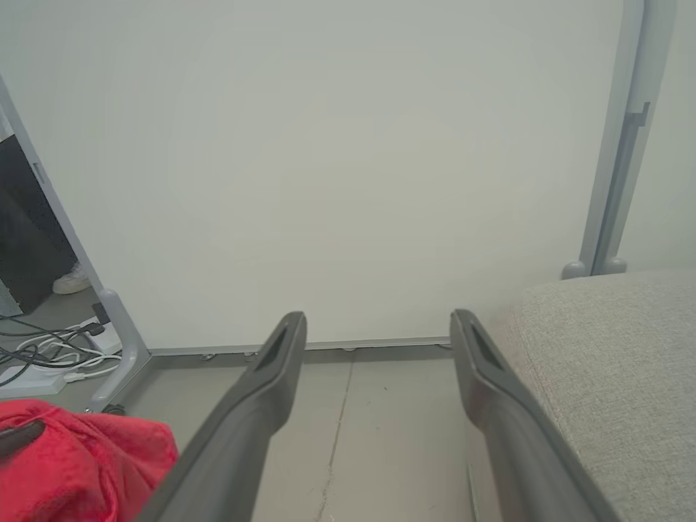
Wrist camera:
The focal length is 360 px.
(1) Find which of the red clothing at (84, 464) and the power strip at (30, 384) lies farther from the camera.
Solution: power strip
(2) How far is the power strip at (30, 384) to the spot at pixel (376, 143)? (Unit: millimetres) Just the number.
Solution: 988
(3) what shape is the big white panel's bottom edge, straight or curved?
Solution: straight
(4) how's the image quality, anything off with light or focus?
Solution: Lighting is soft and even, but the picture looks a bit hazy and low in contrast.
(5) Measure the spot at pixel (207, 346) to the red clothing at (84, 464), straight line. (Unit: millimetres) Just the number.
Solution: 614
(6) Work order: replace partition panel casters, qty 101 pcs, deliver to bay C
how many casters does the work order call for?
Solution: 101 pcs
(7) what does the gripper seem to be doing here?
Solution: Its jaws are open and empty near some red cloth, so it may be about to handle the cloth, but the task isn't clear.
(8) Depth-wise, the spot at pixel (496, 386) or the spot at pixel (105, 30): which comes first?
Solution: spot at pixel (496, 386)
